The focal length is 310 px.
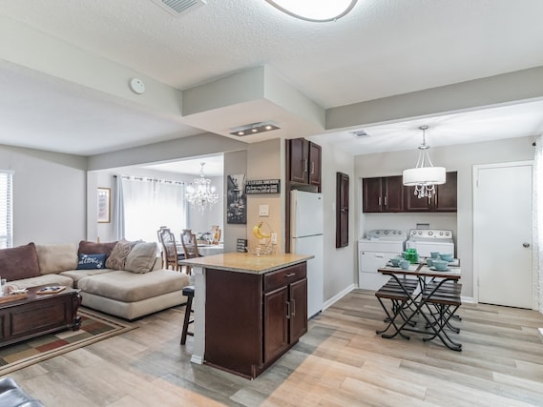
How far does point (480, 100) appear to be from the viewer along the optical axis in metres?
2.48

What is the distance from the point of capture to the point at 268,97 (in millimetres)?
2378

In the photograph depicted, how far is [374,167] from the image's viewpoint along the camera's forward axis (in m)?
5.47

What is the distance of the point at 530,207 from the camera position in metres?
4.22

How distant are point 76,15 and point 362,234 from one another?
5.13 meters

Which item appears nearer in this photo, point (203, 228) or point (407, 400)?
point (407, 400)

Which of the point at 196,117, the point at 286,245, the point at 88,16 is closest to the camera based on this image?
the point at 88,16

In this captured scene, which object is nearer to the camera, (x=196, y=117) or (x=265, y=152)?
(x=196, y=117)

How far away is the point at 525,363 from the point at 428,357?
0.82 meters

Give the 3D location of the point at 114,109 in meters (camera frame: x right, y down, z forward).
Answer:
(-1.67, -1.01, 3.33)

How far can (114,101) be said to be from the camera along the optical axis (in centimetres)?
245

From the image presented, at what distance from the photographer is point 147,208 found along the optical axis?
7.81 m

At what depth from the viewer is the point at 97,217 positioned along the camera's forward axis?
259 inches

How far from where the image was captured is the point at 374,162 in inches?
215

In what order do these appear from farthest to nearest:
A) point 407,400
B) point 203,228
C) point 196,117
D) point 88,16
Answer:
point 203,228 → point 196,117 → point 407,400 → point 88,16

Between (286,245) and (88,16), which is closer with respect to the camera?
(88,16)

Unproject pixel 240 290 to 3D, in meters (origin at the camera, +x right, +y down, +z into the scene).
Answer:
(-0.26, 0.73, 2.60)

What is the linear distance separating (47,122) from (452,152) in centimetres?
567

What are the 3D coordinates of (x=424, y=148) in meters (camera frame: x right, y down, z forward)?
(2.15, -0.78, 4.23)

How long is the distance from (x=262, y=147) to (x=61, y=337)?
10.0 feet

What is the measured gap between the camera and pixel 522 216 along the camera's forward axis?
426cm

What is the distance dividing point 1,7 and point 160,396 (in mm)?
2636

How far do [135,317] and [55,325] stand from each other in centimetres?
81
